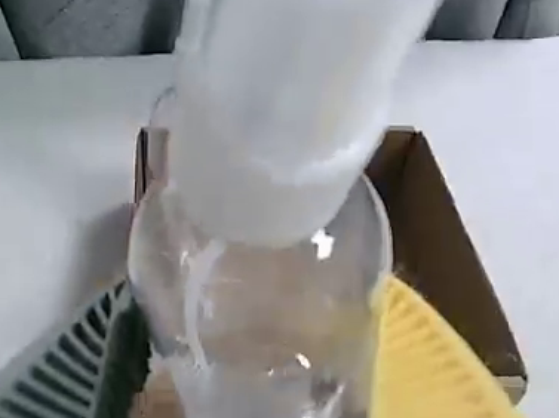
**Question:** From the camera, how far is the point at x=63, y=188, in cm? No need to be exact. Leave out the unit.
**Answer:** 39

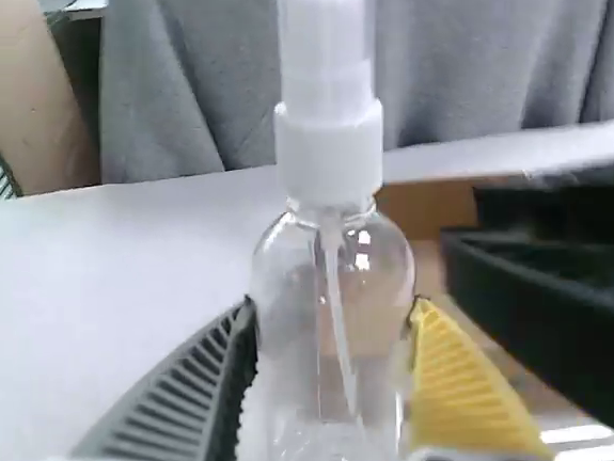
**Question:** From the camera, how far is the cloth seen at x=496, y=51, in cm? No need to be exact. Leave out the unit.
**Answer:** 46

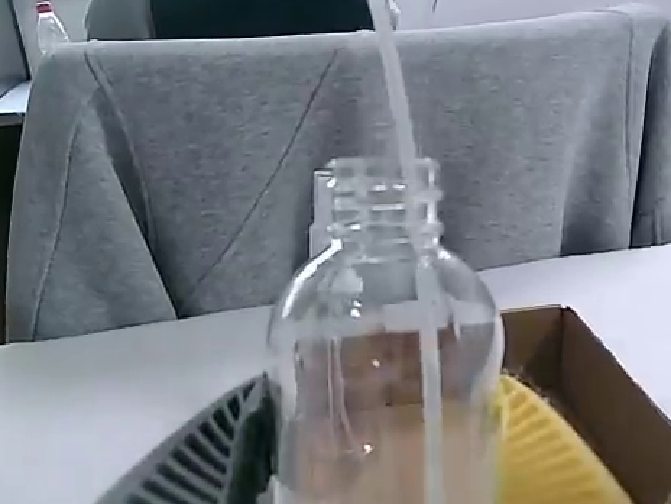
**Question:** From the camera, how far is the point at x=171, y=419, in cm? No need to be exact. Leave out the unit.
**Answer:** 40

